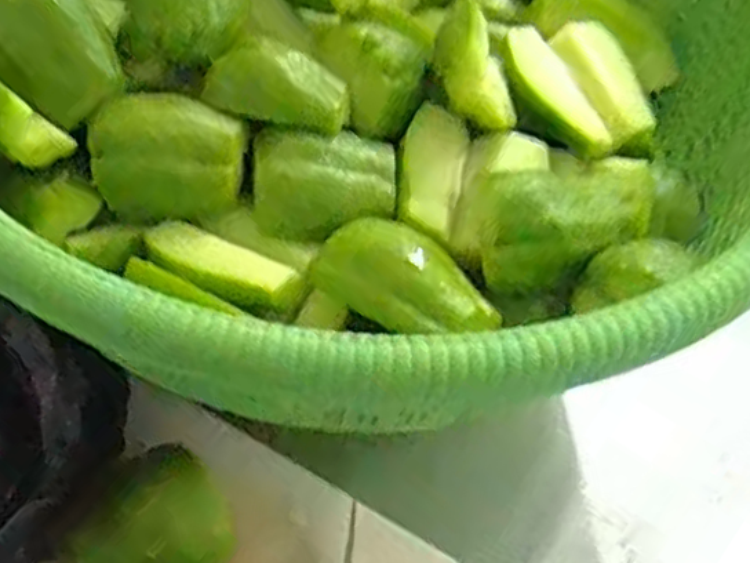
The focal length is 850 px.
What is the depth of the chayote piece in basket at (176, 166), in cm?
39.0
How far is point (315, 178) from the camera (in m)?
0.386
